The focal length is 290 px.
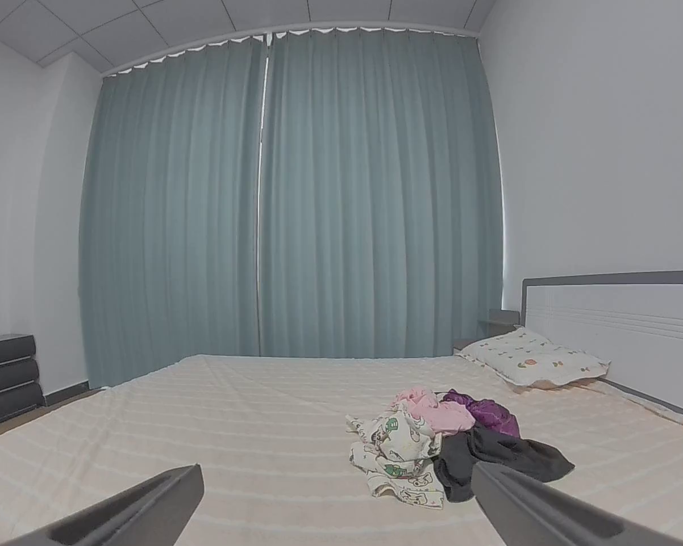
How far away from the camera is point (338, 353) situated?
1.925m

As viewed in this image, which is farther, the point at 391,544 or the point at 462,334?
the point at 462,334

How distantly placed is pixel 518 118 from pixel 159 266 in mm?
2687

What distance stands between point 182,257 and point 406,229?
1.597m

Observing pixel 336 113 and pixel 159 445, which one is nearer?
pixel 159 445

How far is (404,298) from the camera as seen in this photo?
1944 mm

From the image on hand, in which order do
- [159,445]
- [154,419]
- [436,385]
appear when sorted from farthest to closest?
[436,385]
[154,419]
[159,445]

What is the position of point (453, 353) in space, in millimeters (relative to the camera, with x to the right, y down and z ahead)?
(790, 546, 1943)

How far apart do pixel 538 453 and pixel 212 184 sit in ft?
7.530

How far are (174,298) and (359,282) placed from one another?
135.1cm

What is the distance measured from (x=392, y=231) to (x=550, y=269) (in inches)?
39.15

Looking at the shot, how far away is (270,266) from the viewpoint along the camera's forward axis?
1975 millimetres

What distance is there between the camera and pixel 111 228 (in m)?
2.033

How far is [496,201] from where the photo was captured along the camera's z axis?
6.477ft

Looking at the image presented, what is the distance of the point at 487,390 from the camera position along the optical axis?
3.195ft

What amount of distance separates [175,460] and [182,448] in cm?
5.2

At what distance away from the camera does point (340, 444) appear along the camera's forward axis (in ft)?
2.028

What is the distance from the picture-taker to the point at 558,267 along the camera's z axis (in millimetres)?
1335

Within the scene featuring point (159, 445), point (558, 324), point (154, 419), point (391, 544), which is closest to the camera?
point (391, 544)

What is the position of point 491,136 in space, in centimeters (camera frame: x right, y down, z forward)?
(109.9, -104.2, 200.2)

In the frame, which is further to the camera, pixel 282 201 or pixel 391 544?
pixel 282 201

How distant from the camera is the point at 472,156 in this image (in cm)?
201.4

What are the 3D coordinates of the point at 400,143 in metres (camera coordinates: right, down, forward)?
(0.409, -0.920, 2.019)
